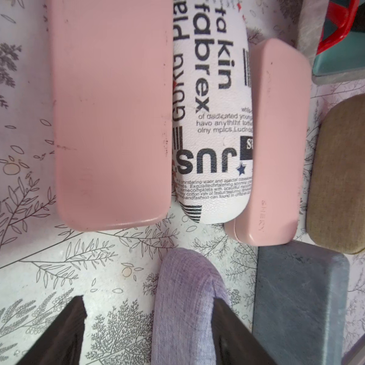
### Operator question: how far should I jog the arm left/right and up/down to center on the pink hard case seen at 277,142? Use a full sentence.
To face the pink hard case seen at 277,142 head-on, the hand should translate 104 mm to the right and 43 mm up.

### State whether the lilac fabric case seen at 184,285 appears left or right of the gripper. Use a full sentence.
With the gripper as reference, the lilac fabric case seen at 184,285 sits to the right.

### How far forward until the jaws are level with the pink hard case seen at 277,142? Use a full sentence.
The approach-axis offset between the TCP and the pink hard case seen at 277,142 is 108 mm.

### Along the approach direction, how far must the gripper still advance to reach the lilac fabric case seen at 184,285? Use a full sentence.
The gripper's remaining advance to be level with the lilac fabric case seen at 184,285 is 26 mm.

